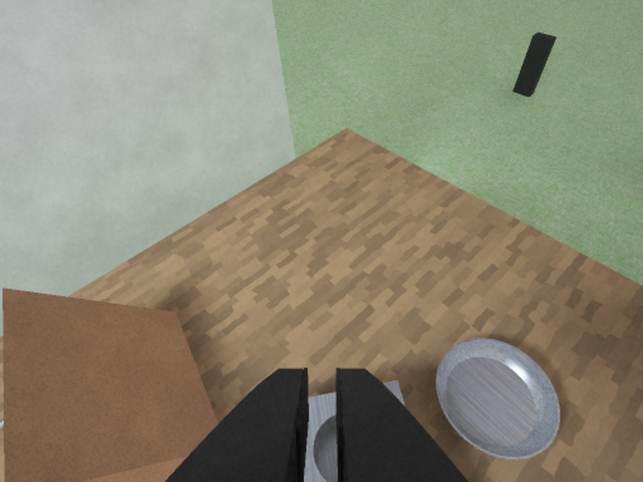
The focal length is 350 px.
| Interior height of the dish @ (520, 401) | 16 millimetres |
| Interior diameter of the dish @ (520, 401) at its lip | 90 millimetres |
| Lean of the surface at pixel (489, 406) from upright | 90 degrees |
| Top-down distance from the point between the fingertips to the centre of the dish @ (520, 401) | 139 millimetres |
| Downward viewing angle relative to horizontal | 50 degrees |
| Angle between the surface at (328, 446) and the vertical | 90 degrees |
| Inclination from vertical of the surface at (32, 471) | 34 degrees |
